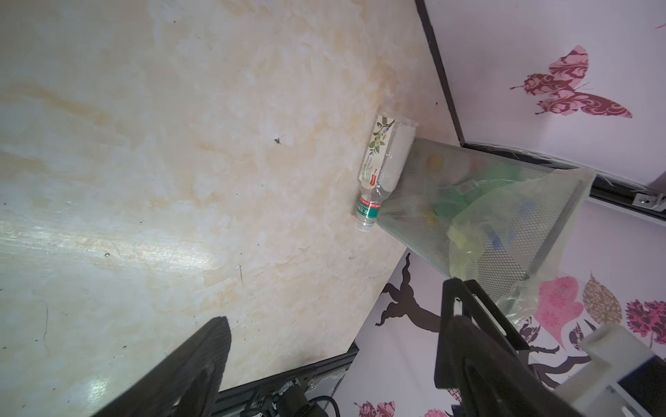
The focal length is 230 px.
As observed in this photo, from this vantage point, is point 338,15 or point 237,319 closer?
point 338,15

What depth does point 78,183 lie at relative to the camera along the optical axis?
0.649ft

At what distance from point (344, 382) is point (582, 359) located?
25.24 inches

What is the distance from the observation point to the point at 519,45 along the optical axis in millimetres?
404

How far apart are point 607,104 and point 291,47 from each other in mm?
557

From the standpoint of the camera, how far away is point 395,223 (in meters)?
0.467

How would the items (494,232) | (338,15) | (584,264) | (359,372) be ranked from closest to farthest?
(338,15) < (494,232) < (584,264) < (359,372)

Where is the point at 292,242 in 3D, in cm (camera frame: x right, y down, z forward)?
(-7.4, 6.9, 39.4)

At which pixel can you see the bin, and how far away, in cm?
[505, 202], 32.0 cm

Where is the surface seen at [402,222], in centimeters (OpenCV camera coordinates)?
(12.8, 4.2, 44.8)

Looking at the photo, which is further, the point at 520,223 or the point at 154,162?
the point at 520,223

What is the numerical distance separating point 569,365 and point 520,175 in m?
0.492

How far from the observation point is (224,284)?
336 mm

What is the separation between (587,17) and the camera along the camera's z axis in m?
0.320

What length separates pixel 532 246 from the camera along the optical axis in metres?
0.287

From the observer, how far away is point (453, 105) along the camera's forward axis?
24.25 inches

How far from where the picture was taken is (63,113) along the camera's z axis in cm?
17.8

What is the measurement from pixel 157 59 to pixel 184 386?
23.7cm
